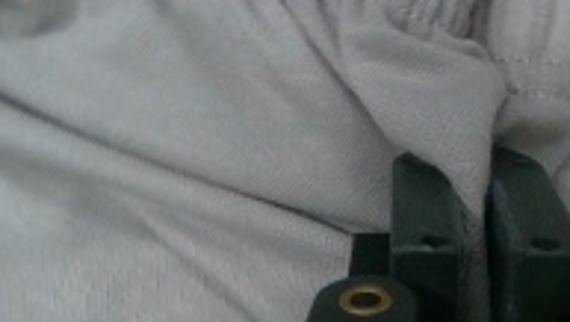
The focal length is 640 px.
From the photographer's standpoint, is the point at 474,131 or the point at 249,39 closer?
the point at 474,131

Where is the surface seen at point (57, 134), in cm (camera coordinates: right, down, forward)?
(-4.0, -0.5, 12.4)

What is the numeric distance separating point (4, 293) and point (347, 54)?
0.07m

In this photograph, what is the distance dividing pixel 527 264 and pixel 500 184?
1.8 cm

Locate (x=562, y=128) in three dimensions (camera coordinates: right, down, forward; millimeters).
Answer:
(43, -5, 93)

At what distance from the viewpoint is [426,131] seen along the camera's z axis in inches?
3.63

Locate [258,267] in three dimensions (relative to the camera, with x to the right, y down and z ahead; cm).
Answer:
(-0.4, 1.6, 10.0)

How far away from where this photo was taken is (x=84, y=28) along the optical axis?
0.443 ft

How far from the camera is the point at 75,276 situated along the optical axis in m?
0.11

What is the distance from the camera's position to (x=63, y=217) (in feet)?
0.37

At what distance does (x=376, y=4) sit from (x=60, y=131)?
0.06m

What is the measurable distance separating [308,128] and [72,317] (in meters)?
0.05

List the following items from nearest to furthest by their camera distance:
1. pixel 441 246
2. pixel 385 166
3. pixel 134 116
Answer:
pixel 441 246
pixel 385 166
pixel 134 116

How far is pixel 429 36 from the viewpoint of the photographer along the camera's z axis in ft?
0.34

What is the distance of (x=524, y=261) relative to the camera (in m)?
0.07

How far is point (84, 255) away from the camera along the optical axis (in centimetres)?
10.8

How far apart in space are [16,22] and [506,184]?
104 mm

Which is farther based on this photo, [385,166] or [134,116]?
[134,116]

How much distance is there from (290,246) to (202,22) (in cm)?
4.9

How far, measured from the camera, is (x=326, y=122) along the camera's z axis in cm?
10.4

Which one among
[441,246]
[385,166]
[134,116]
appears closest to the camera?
[441,246]

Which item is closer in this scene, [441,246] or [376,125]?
[441,246]

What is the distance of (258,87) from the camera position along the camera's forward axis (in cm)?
11.3
